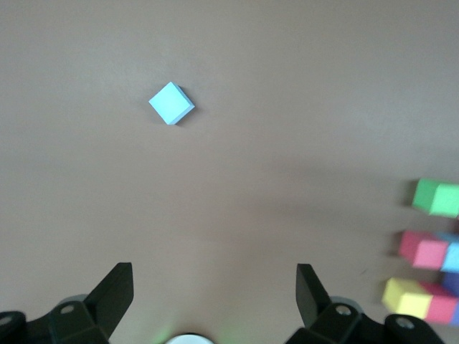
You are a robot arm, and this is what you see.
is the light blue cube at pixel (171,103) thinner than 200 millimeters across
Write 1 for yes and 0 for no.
1

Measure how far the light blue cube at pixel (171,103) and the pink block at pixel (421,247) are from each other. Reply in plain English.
My estimate is 609 millimeters.

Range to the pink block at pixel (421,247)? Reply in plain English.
Maybe 595 millimeters.

